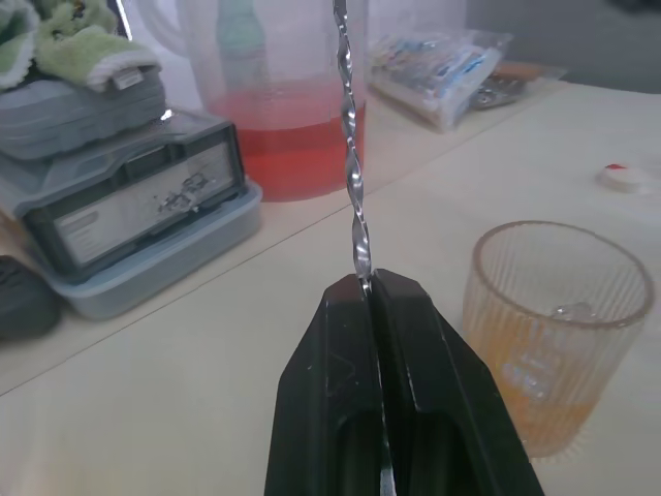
Input: Can you tell if point (491,287) is closer to the camera than point (207,245)? Reply YES or NO.
Output: YES
Input: How far back from the lens is point (301,234) in millimeters? Reply in plain English.
Output: About 357 mm.
Input: How far from the camera would you say point (471,53) is in millimeters? Reply in plain English.
Output: Its depth is about 495 mm.
Input: Need depth of point (138,146) from the camera. Give it in millimeters. Reply in plain English.
Output: It's about 296 mm away.
